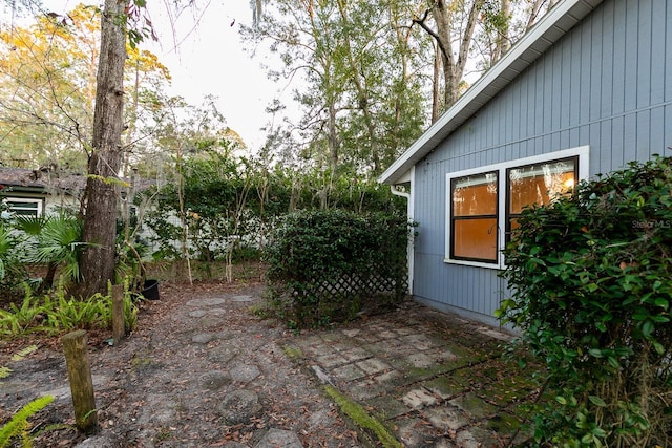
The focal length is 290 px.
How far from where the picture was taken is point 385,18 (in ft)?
31.6

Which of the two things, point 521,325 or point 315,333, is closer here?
point 521,325

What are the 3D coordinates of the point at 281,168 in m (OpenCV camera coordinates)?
(-1.43, -1.47, 7.59)

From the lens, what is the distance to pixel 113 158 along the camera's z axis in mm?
4402

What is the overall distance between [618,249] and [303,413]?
224 centimetres

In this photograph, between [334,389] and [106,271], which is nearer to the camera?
[334,389]

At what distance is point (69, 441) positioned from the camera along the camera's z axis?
191 cm

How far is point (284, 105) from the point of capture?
991 centimetres

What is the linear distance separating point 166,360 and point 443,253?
415cm

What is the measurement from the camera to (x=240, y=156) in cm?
696

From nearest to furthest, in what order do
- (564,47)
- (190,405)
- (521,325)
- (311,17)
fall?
(521,325) → (190,405) → (564,47) → (311,17)

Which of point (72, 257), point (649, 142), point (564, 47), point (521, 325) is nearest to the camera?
point (521, 325)

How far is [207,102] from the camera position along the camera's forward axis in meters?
7.04

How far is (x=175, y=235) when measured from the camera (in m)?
6.57

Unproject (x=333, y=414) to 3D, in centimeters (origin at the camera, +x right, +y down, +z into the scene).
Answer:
(-2, 147, 221)

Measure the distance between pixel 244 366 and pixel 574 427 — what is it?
271 centimetres

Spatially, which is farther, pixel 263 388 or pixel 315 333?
pixel 315 333

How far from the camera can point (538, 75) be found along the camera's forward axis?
3707 millimetres

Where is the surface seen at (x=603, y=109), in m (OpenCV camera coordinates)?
(2.88, -1.23, 3.10)

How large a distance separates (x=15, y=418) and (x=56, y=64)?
9688 millimetres

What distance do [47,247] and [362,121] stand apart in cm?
999

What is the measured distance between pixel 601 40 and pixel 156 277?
8584 millimetres

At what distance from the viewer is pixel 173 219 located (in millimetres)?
6746
